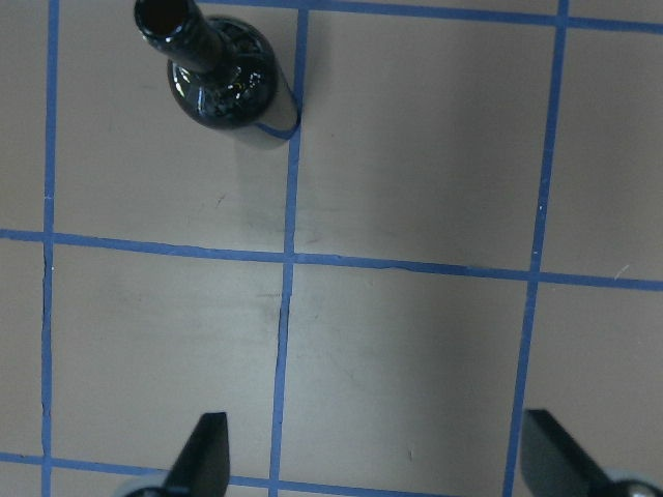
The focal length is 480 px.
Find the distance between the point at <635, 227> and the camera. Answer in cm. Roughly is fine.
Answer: 46 cm.
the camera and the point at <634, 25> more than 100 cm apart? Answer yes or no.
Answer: No.
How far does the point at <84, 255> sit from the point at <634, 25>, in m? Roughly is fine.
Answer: 0.57 m.
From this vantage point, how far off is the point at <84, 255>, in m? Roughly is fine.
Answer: 0.48 m.
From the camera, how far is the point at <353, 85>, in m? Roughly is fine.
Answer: 0.45 m.
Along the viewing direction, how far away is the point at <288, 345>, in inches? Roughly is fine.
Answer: 19 in.
